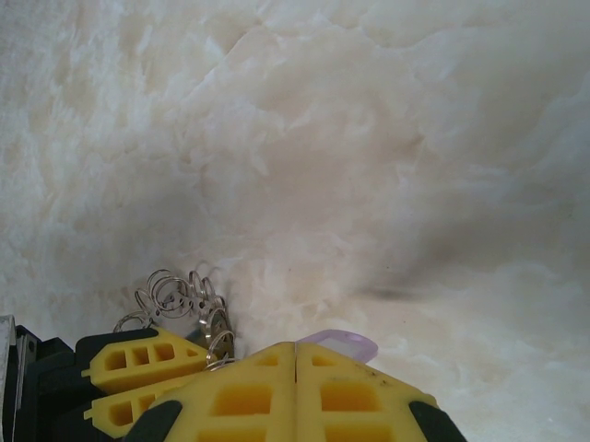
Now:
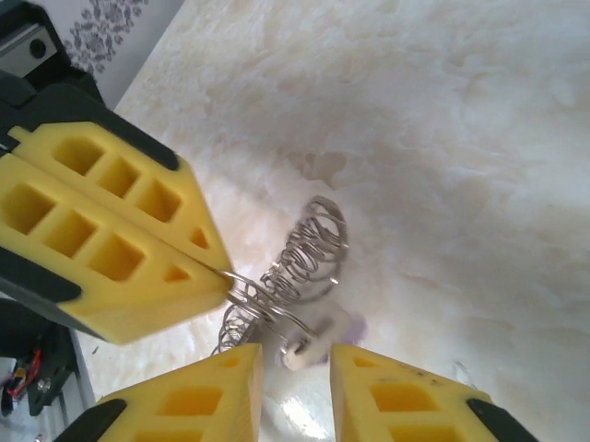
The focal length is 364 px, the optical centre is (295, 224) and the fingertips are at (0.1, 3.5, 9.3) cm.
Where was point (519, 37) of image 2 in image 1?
[215, 123]
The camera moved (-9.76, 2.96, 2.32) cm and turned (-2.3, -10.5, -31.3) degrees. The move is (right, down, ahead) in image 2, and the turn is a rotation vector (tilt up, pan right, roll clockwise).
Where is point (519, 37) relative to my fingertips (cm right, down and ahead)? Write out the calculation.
Same point in image 1: (215, 123)
Lens distortion: small
Corrected for the turn = (215, 123) rotated by (2.3, 10.5, 31.3) degrees = (347, 99)
Parallax in x = 347 − 519 = -172 px
Pixels from centre = 347 − 295 = 52 px
Depth = (focal length × move right − pixels from centre × move ahead) / parallax = (364 × (-9.76) − 52 × 2.32) / (-172) = (-3552.64 − 120.64) / (-172) = -3673.28 / (-172) = 21.4 cm
Right of the camera ≈ 13.4 cm
Down from the camera ≈ -11.3 cm
Offset = (right, down, depth) − fingertips = (13.4, -11.3, 21.4) − (0.1, 3.5, 9.3) = (13.3, -14.8, 12.1) cm
Would closing now pinch that exact spot? no
